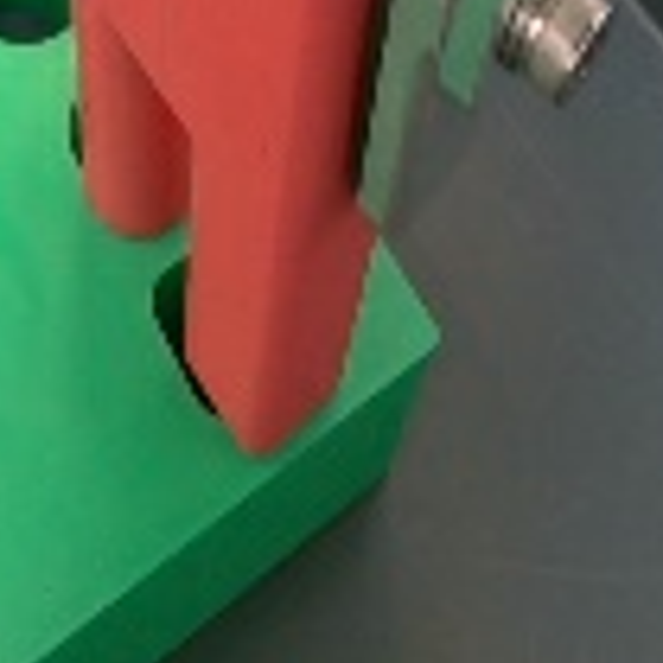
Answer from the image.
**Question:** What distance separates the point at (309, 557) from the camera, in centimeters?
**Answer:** The depth is 23.1 centimeters.

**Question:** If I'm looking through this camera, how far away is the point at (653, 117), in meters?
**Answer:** 0.290 meters.

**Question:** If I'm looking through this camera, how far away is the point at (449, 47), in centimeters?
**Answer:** About 11.1 centimeters.

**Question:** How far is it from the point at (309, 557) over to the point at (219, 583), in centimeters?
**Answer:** Approximately 3.1 centimeters.

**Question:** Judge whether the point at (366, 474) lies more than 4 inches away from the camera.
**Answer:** yes

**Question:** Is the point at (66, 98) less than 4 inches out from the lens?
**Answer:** no

